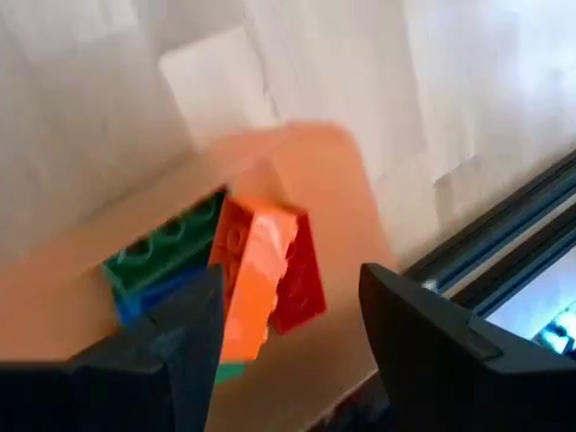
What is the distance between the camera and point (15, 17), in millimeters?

Maybe 138 millimeters.

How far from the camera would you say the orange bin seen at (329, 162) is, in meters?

The orange bin seen at (329, 162) sits about 0.224 meters away.

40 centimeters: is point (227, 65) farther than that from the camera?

No

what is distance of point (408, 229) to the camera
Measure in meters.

I'd say 0.275 meters.

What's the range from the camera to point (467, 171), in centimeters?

It's about 28.8 centimeters away.

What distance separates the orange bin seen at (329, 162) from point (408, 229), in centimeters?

8.8 centimeters

